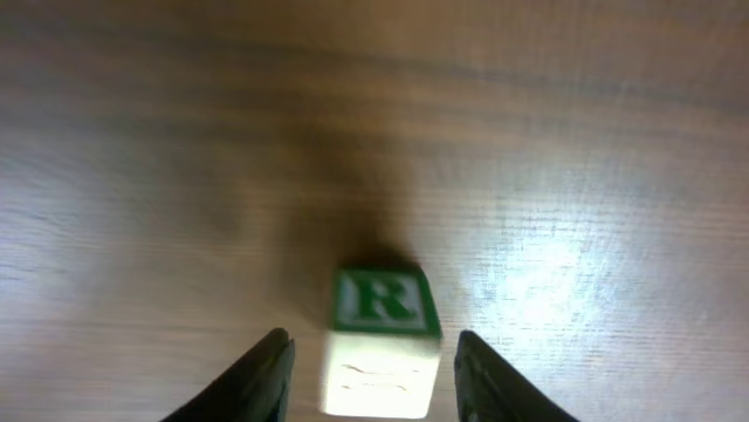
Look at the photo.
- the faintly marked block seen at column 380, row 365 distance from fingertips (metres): 0.005
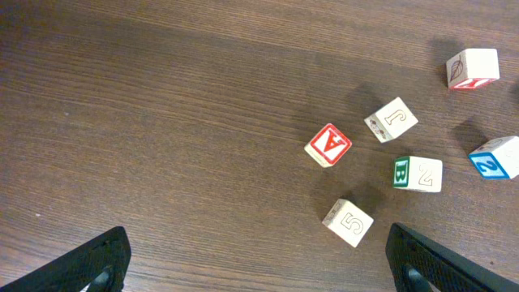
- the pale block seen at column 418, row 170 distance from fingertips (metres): 0.209
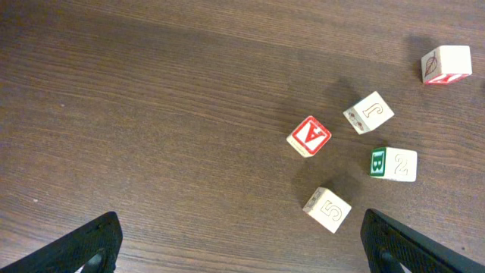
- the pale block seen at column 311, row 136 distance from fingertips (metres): 0.166
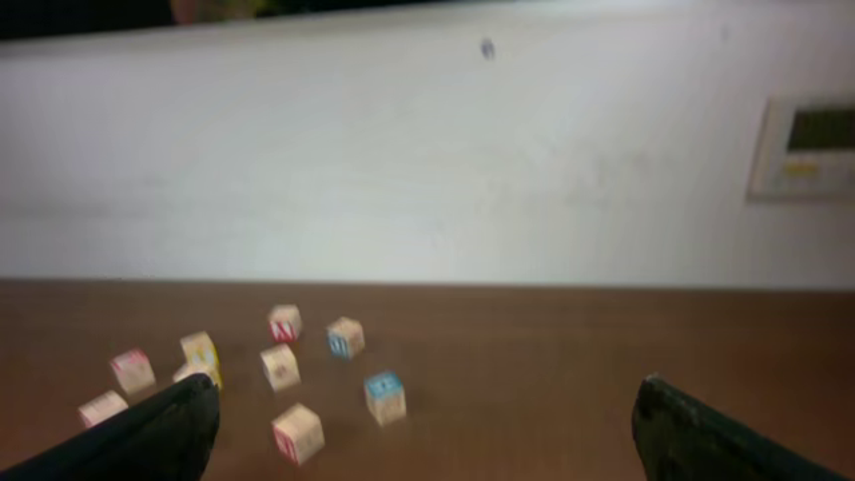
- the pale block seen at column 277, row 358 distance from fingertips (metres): 0.419
